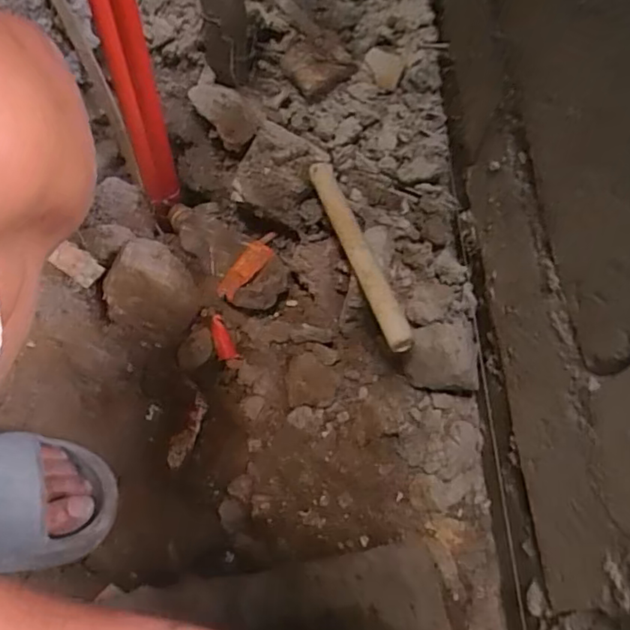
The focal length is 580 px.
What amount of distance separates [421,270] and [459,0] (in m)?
0.346

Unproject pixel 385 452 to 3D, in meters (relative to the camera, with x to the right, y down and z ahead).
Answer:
(0.071, 0.139, 0.587)

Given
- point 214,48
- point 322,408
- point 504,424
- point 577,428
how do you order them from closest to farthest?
1. point 577,428
2. point 504,424
3. point 322,408
4. point 214,48

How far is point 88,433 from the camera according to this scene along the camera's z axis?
0.579 m

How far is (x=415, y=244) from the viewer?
638 mm

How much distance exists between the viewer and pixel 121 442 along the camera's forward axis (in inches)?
23.03

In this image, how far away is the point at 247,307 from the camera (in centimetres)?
66.5

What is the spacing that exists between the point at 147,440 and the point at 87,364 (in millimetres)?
104

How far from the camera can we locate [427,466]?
0.578 meters

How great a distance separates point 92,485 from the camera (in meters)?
0.539

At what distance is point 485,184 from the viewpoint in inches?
22.27

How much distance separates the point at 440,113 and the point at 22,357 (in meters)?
0.572

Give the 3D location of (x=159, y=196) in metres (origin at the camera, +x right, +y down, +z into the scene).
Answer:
(-0.192, -0.146, 0.719)

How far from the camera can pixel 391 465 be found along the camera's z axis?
580 mm

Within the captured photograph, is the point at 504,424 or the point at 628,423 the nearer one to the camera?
the point at 628,423

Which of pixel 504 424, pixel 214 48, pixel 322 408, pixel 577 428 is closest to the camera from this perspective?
pixel 577 428

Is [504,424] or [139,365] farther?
[139,365]

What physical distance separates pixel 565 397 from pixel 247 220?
0.424 meters

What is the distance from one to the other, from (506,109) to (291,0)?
0.487m

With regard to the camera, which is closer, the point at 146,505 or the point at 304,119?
the point at 146,505

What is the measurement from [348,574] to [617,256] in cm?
35.1

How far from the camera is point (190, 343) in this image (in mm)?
632

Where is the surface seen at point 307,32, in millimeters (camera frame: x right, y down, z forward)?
(-11, -408, 844)
